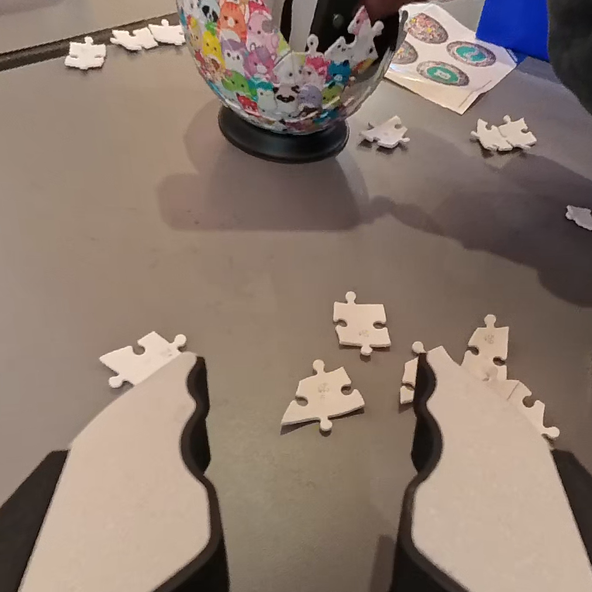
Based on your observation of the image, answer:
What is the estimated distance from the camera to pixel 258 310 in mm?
247

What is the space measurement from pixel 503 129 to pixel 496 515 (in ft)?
1.236

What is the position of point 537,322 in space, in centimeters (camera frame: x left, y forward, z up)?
(-13.5, 25.9, -1.8)

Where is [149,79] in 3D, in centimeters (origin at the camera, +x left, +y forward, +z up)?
(10.5, 38.7, 14.8)

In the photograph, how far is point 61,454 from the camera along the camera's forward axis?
0.285ft

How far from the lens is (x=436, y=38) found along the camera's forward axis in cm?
48.6

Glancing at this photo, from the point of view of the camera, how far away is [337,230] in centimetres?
29.6

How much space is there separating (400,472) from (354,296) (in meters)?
0.099

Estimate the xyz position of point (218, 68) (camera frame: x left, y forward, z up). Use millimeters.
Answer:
(41, 287, 116)

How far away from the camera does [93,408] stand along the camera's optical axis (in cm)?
20.1

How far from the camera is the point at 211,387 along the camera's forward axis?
21.4 centimetres

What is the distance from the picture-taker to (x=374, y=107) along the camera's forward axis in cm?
39.5

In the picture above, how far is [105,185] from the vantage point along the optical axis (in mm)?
302

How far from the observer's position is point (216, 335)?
0.234m
